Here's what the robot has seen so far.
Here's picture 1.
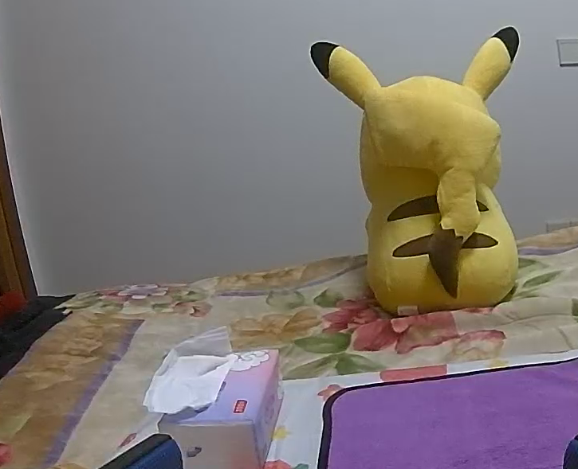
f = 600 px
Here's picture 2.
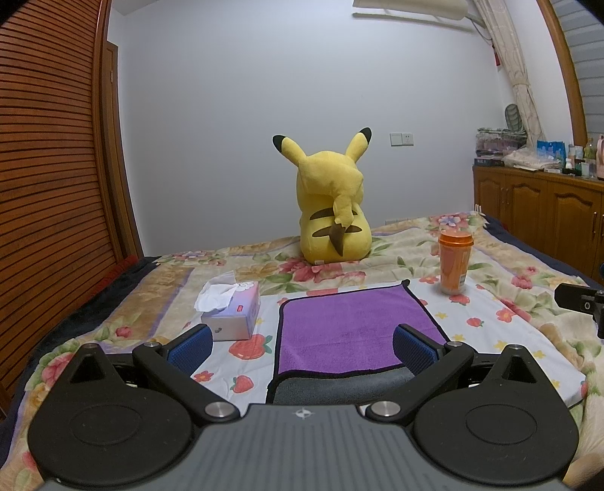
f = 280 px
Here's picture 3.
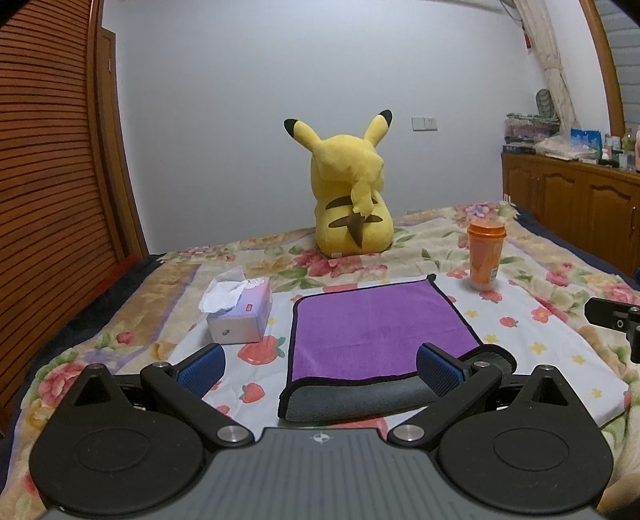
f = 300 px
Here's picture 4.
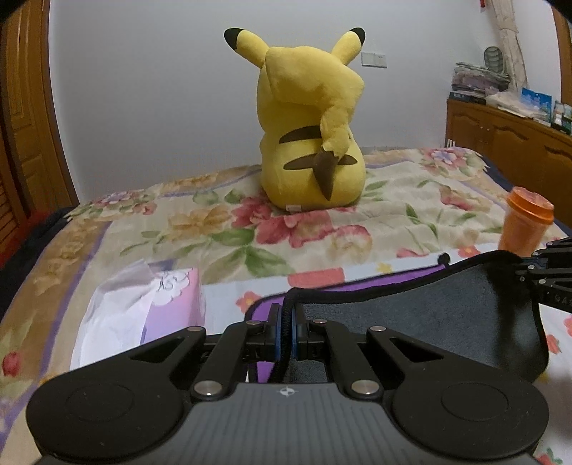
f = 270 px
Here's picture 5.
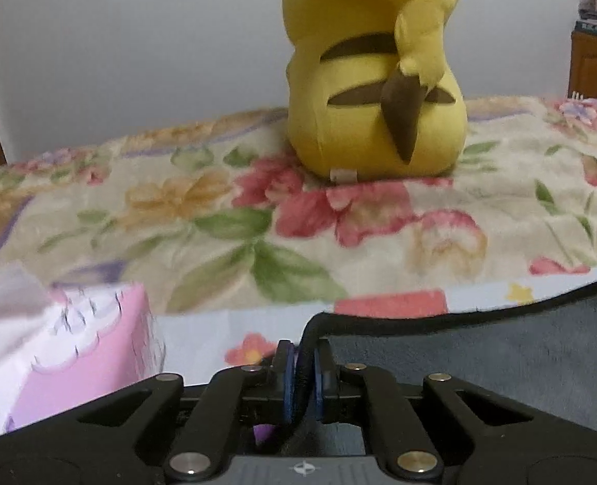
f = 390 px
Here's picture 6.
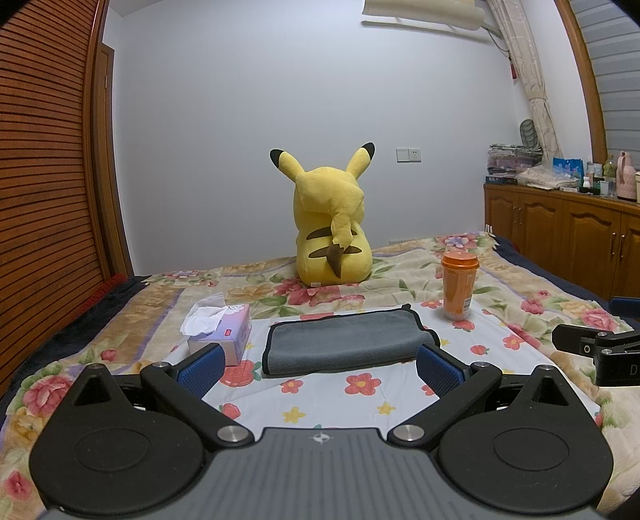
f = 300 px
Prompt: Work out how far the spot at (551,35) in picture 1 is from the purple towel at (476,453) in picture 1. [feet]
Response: approximately 5.4 ft

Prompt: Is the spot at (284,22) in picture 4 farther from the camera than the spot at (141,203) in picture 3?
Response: no

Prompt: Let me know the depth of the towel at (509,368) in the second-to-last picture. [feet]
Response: approximately 0.6 ft

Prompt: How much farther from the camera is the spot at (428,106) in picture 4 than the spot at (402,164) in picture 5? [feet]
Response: 3.3 ft

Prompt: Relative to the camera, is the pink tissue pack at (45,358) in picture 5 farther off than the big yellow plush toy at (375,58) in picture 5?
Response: no

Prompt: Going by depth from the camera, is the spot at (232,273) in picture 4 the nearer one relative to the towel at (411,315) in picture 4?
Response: no

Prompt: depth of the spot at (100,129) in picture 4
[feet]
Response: approximately 3.8 ft

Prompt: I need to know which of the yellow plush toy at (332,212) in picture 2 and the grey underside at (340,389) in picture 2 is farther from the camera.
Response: the yellow plush toy

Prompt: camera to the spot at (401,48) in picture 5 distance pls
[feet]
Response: approximately 1.1 ft

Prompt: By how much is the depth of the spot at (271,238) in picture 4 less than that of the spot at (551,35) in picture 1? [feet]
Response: 4.0 ft

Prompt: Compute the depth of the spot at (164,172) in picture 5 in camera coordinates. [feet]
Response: approximately 1.7 ft

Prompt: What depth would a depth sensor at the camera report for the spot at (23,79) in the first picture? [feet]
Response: approximately 6.2 ft

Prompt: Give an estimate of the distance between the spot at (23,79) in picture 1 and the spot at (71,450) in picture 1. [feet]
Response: approximately 5.5 ft

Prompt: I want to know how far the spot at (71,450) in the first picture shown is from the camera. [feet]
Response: approximately 2.0 ft

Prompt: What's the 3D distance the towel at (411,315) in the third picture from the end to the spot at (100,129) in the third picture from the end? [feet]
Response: approximately 5.6 ft

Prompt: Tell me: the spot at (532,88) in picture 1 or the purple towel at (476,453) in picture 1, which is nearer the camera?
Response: the purple towel at (476,453) in picture 1

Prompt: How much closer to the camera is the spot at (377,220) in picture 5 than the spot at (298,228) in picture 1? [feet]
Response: 5.1 ft

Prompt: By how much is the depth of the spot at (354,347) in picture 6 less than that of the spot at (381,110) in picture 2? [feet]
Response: 3.8 ft

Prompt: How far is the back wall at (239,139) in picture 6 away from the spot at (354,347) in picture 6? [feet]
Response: approximately 5.3 ft

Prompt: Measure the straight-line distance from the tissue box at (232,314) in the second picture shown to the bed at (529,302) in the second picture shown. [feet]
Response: approximately 2.1 ft

